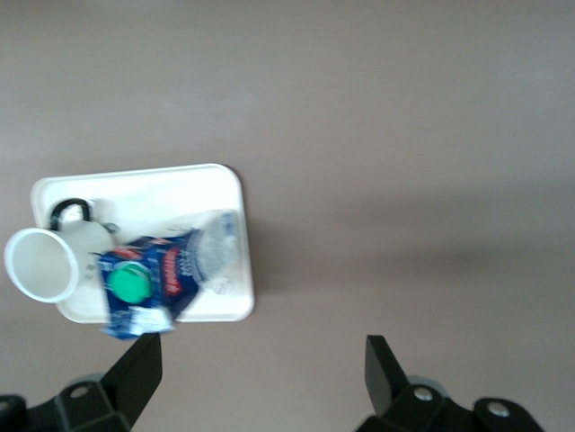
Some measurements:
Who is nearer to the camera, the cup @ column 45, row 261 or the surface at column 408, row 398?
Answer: The surface at column 408, row 398 is in front.
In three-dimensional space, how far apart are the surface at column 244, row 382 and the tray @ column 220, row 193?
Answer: Somewhere around 29.0 centimetres.
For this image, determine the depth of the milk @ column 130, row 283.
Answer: I'd estimate 28.4 centimetres.
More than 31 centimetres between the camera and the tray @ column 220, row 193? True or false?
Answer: True.
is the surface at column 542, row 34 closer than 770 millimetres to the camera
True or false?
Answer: True.
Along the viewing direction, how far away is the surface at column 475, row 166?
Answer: Estimated at 41.7 centimetres.
